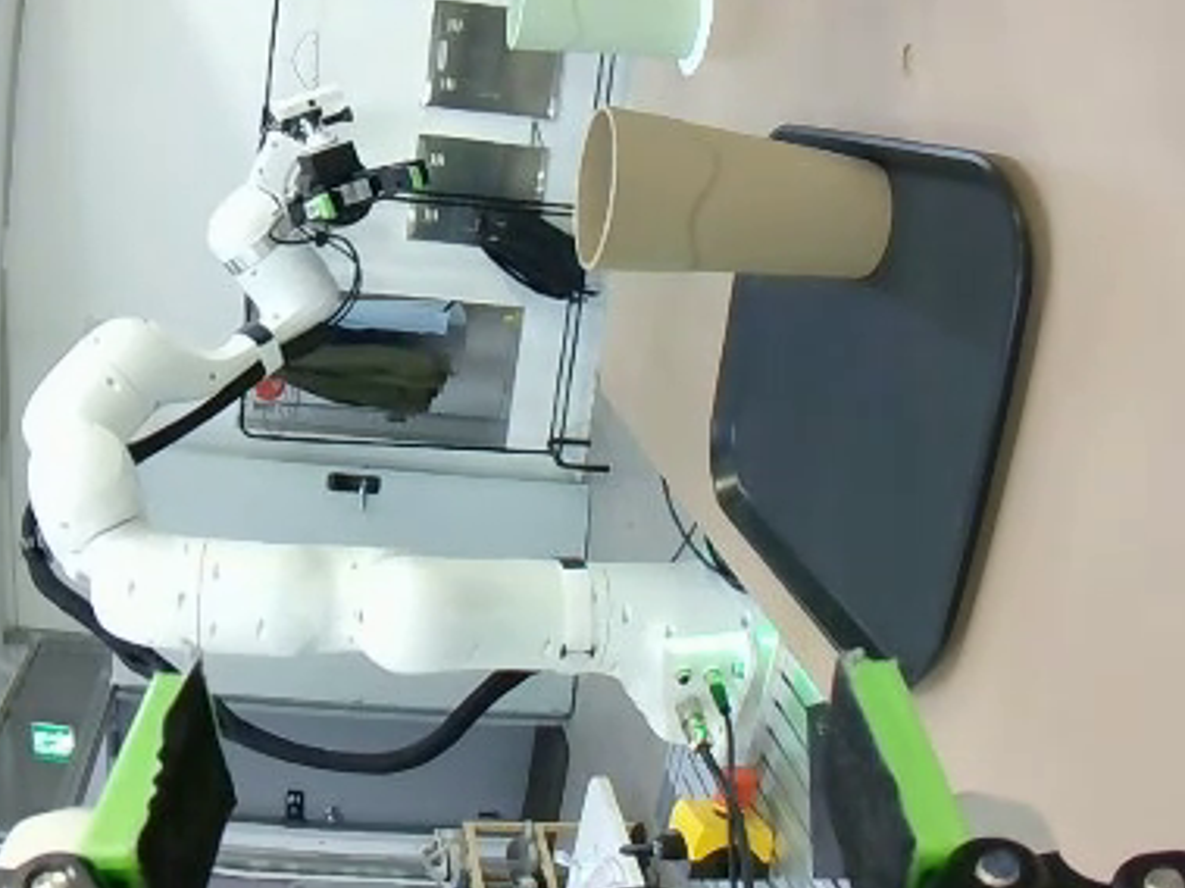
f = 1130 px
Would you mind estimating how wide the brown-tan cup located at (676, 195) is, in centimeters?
7.1
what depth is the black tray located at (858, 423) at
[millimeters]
601
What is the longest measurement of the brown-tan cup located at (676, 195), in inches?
6.6
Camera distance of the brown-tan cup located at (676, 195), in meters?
0.546
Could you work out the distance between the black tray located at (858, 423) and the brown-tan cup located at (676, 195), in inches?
6.6
